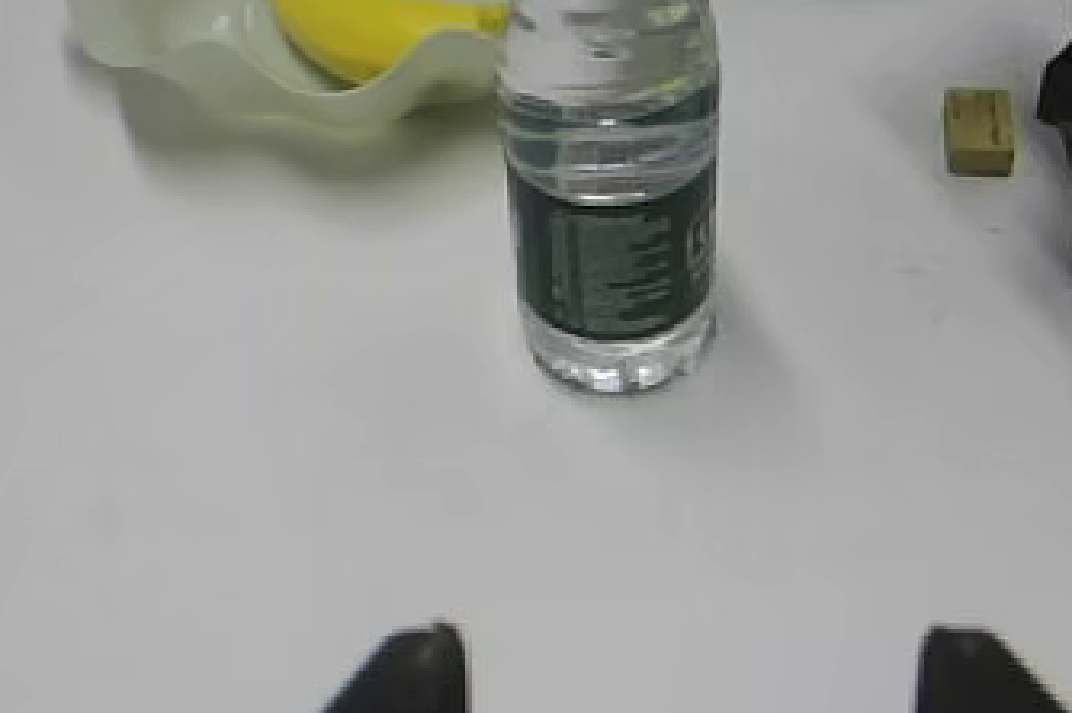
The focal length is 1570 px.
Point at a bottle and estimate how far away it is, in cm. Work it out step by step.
Location: (608, 72)
Opposite edges: (502, 89), (717, 89)
Span in the image = 717 - 502 = 215 px
True span ≈ 5.3 cm
Distance = focal length × true span / span in the image = 1570 × 5.3 / 215 = 38.7 cm
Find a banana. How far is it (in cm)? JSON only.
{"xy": [351, 24], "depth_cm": 53.0}
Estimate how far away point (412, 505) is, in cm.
43.1
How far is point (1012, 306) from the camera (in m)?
0.481
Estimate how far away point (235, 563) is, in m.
0.418
